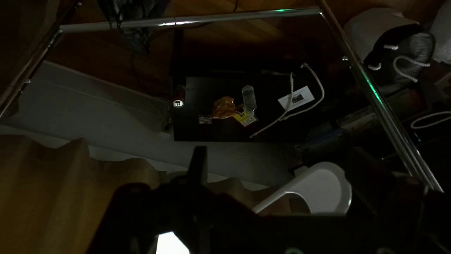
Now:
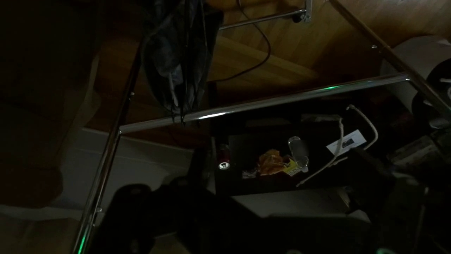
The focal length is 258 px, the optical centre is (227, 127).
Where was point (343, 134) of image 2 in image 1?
[293, 89]
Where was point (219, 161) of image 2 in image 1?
[174, 98]
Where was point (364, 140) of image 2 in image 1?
[312, 98]
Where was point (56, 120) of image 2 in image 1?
[12, 36]
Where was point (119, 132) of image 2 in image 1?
[60, 30]
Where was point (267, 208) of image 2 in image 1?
[223, 157]
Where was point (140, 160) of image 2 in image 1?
[104, 100]
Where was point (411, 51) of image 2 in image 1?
[367, 19]
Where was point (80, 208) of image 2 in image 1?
[37, 132]
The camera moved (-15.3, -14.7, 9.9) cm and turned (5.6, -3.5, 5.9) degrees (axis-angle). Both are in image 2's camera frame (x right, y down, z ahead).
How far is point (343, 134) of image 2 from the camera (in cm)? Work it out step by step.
Match in image 1: (293, 89)
Lens distortion: small
With the camera's turn undone = (293, 89) rotated by (-5.6, 3.5, -5.9) degrees = (306, 107)
Shift in x = 306 - 343 = -37 px
Pixels from centre = 306 - 227 = 79 px
Depth = (focal length * move right - pixels from centre * move ahead) / shift = (258 * (-15.3) - 79 * 9.9) / (-37) = (-3947.4 - 782.1) / (-37) = -4729.5 / (-37) = 127.8 cm
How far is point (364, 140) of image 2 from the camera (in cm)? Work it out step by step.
Match in image 1: (312, 98)
Lens distortion: small
With the camera's turn undone = (312, 98) rotated by (-5.6, 3.5, -5.9) degrees = (327, 113)
Shift in x = 327 - 364 = -37 px
Pixels from centre = 327 - 227 = 100 px
Depth = (focal length * move right - pixels from centre * move ahead) / shift = (258 * (-15.3) - 100 * 9.9) / (-37) = (-3947.4 - 990) / (-37) = -4937.4 / (-37) = 133.4 cm
